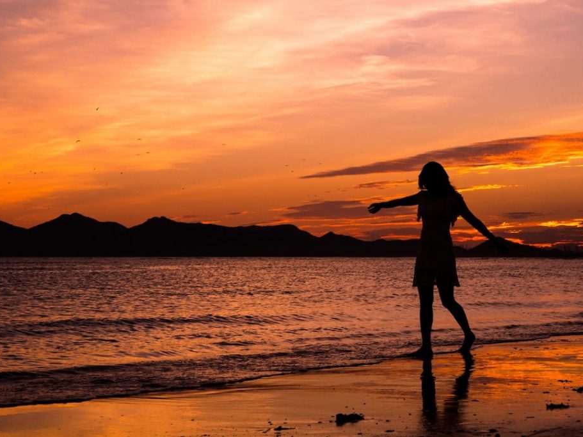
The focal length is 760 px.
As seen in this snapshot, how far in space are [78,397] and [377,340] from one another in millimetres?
8246

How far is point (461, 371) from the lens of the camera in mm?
8842

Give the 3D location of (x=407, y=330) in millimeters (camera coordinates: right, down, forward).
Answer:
(2772, 2667, 18046)

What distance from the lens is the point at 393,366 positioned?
10.1 meters

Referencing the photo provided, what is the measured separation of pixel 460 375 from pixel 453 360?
1526mm

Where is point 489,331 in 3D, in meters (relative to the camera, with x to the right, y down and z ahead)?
(4.34, 2.46, 16.59)

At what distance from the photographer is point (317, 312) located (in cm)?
2714

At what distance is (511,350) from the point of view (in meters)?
11.6

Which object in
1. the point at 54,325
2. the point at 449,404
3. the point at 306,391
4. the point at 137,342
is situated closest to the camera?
the point at 449,404

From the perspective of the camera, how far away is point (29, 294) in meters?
43.8

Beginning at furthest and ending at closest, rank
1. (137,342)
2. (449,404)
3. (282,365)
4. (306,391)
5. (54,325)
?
(54,325) > (137,342) > (282,365) > (306,391) > (449,404)

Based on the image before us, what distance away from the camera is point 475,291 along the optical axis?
1675 inches

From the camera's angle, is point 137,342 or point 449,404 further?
point 137,342

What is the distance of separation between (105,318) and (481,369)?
1813cm

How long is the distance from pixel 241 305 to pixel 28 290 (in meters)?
20.4

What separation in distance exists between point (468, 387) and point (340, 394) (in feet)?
4.23

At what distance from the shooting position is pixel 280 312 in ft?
90.5

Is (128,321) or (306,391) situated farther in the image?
(128,321)

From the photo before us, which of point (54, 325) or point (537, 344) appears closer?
point (537, 344)

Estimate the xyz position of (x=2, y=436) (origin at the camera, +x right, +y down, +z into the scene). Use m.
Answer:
(-2.36, 1.78, 6.16)

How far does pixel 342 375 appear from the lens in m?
9.51

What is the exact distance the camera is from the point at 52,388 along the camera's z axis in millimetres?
9313

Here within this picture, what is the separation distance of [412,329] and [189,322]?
25.0 feet
